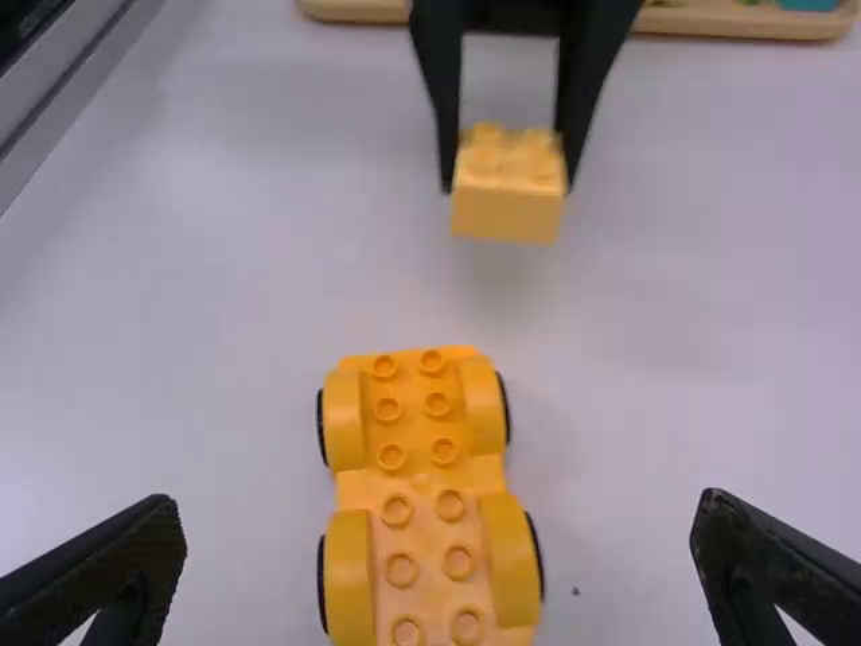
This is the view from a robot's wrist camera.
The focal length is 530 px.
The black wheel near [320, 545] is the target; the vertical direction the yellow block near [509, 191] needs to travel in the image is down.
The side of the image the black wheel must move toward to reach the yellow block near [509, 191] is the right.
